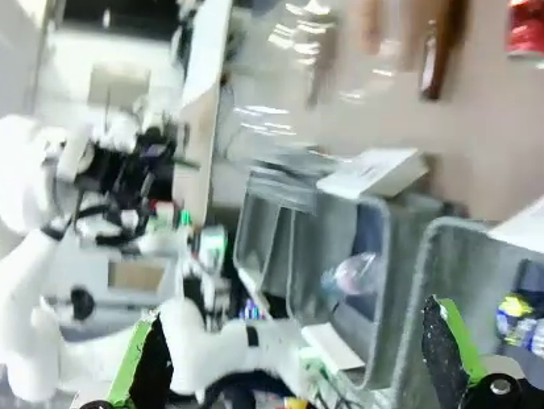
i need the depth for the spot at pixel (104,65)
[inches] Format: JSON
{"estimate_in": 170.4}
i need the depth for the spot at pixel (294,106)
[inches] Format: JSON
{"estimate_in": 39.3}
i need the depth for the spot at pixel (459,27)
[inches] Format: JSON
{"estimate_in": 20.0}
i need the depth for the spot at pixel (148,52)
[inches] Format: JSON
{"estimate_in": 172.0}
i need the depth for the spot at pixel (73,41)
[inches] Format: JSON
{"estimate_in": 165.1}
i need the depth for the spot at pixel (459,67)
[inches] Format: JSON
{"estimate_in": 20.1}
